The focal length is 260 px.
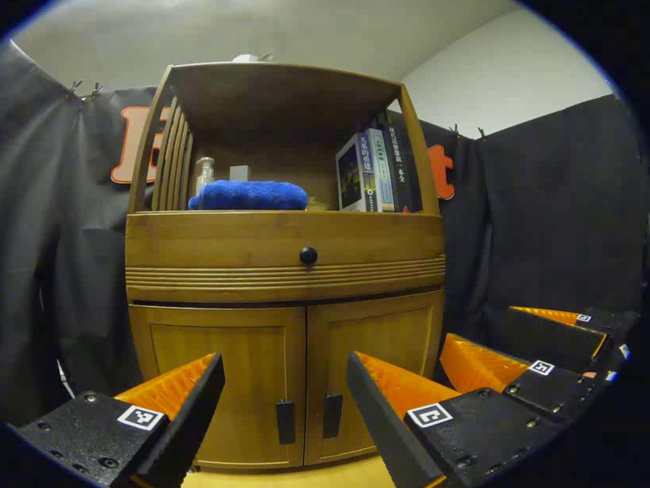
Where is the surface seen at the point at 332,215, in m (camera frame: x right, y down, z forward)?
(0.011, -0.048, 0.374)

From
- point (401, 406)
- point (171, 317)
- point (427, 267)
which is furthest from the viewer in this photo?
point (427, 267)

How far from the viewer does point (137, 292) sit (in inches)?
11.04

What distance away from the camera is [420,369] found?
422 mm

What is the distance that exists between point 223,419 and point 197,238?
37.0 centimetres

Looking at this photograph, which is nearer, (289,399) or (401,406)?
(401,406)

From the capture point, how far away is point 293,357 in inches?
13.96

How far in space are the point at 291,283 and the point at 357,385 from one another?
9.22 inches

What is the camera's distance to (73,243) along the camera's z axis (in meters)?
0.458

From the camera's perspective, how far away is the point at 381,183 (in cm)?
53.2

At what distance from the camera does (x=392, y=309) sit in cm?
39.6

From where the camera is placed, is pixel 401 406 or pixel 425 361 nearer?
pixel 401 406

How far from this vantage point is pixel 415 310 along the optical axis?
1.357 feet

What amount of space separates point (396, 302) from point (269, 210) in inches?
10.29

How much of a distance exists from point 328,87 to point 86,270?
883mm

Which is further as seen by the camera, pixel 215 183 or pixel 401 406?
pixel 215 183

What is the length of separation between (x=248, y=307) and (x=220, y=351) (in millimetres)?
93

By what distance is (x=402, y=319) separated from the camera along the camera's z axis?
1.329 ft

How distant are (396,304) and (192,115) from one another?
740 mm

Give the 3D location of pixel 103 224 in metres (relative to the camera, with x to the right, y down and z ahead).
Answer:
(-0.651, -0.064, 0.538)

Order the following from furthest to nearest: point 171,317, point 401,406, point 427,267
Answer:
point 427,267 → point 171,317 → point 401,406

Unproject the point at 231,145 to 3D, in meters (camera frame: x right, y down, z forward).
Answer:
(-0.284, -0.353, 0.694)

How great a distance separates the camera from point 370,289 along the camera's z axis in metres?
0.382
